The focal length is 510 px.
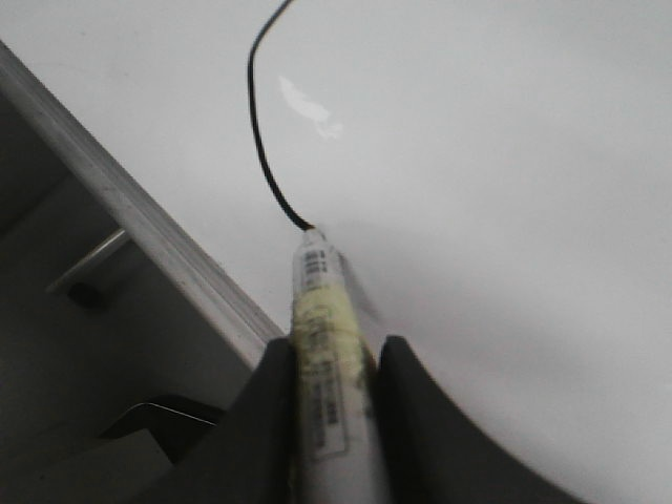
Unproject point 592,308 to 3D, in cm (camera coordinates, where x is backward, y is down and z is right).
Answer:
(-15.5, 2.0, 7.6)

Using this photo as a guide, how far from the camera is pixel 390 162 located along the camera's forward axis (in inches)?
7.03

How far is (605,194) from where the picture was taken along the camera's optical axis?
16.4 centimetres

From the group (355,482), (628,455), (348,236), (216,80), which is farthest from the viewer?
(216,80)

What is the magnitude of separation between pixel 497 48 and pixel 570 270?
0.080 meters

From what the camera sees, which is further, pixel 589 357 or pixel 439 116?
pixel 439 116

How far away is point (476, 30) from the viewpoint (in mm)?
182

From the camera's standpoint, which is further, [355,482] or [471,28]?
[471,28]

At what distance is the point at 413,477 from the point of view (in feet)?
0.217

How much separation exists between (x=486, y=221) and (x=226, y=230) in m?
0.094

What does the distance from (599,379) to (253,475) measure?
0.392 feet

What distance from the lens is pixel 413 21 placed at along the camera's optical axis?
0.617 ft

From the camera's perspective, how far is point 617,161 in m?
0.166

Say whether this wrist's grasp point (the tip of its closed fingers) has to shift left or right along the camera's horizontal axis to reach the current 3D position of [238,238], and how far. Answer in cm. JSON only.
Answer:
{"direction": "left", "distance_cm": 3.8}

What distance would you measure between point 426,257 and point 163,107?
0.404 ft

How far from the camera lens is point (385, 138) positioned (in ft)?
0.593

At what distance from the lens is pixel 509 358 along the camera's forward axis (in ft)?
0.513

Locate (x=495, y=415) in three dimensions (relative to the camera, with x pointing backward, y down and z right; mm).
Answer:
(-158, 53, 47)

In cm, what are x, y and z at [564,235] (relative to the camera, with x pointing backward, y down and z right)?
(-16.3, -0.2, 7.0)

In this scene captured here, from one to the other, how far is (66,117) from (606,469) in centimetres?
24.3

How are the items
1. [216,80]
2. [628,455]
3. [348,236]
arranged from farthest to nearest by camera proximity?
[216,80] > [348,236] > [628,455]

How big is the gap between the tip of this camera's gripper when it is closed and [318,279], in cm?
2.4

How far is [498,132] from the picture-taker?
0.573 feet

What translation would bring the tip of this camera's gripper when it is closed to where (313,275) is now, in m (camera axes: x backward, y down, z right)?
(-0.010, -0.023, -0.007)

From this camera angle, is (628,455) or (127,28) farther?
(127,28)

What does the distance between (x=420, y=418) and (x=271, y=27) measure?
0.169m

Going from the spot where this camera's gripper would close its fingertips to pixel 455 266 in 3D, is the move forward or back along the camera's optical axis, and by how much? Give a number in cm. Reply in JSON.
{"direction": "forward", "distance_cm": 4.9}
